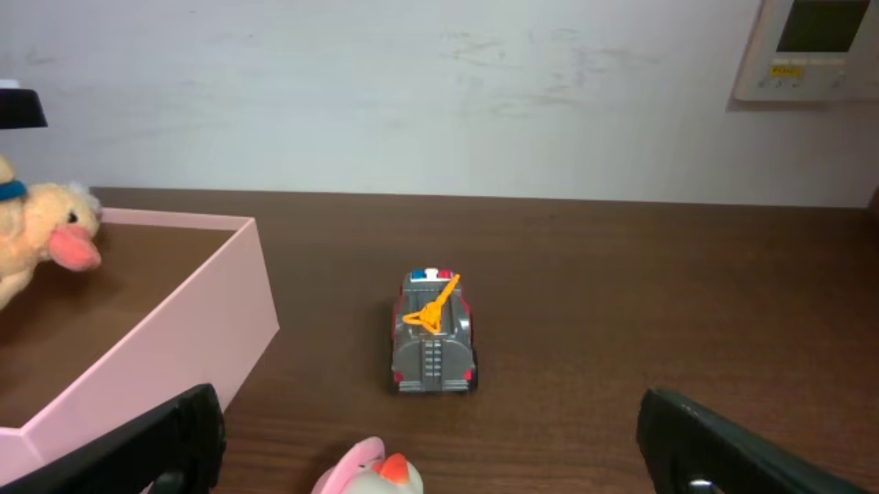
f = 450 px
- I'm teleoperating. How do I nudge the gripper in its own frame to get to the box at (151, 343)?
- Left: 5.7 in / down: 2.7 in / forward: 4.4 in.
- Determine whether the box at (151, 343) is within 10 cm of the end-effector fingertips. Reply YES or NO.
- NO.
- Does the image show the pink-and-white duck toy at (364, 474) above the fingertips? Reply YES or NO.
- NO.
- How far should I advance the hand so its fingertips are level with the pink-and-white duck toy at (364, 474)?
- Around 3.3 in.
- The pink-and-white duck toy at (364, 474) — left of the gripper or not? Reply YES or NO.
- YES.
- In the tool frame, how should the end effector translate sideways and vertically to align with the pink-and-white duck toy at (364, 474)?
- Left: 1.4 in / down: 5.0 in.
